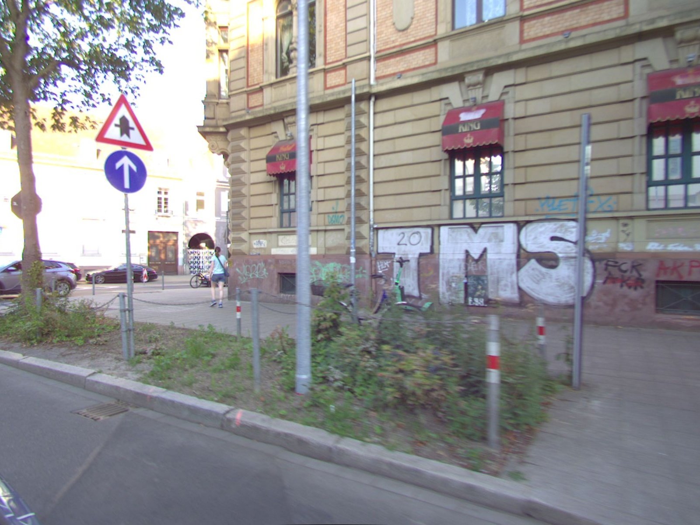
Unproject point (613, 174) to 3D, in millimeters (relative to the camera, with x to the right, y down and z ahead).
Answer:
(4722, -1543, 7999)

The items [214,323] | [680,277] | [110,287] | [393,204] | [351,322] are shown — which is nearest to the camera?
[351,322]

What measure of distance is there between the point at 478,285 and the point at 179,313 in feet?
22.7

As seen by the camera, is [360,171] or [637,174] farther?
[360,171]

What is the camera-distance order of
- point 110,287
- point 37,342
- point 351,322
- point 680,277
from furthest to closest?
point 110,287 → point 680,277 → point 37,342 → point 351,322

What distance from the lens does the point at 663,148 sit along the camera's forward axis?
772 centimetres

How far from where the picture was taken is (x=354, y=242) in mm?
10116

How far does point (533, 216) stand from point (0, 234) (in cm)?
3286

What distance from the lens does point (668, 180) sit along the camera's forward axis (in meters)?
7.68

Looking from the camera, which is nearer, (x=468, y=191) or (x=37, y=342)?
(x=37, y=342)

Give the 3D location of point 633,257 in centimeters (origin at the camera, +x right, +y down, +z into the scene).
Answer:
(492, -8, 776)

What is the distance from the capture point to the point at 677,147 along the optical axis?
7653mm

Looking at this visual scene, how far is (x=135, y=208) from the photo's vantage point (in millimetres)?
35046

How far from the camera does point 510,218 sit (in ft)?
28.8

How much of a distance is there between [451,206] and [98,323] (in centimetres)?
740

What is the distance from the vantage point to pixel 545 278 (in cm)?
846

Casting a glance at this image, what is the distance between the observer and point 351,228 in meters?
10.2

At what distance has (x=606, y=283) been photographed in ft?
26.2

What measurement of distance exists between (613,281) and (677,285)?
958mm

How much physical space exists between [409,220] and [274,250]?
13.0 feet

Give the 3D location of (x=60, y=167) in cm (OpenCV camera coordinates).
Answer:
(-2150, -684, 3172)

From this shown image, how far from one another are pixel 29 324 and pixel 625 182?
10724 millimetres

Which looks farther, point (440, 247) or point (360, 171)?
point (360, 171)
